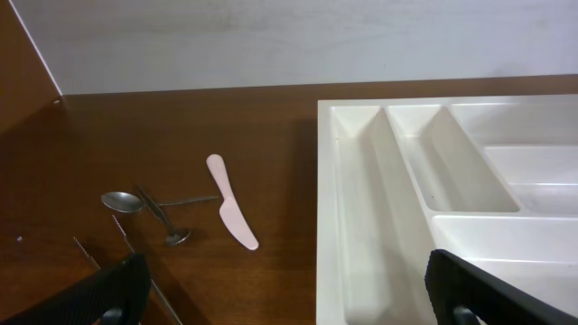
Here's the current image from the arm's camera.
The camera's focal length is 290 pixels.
Question: Estimate the distance between the camera and the spot at 97,103. Measure in metres. Return JSON.
Answer: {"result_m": 0.595}

Question: Can you tell if the spot at 442,275 is more than 0.04 m away from the camera? Return JSON.
Answer: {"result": true}

Question: How long would a straight line from the spot at 170,139 to the spot at 508,54 be? Measure in metres. Return JSON.
Answer: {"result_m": 0.637}

Question: distance camera the spot at 193,150
Measure in metres. Return JSON.
Answer: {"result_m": 0.432}

Question: For this image, determine the depth of the spot at 170,139. Measure in metres. Return JSON.
Answer: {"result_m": 0.460}

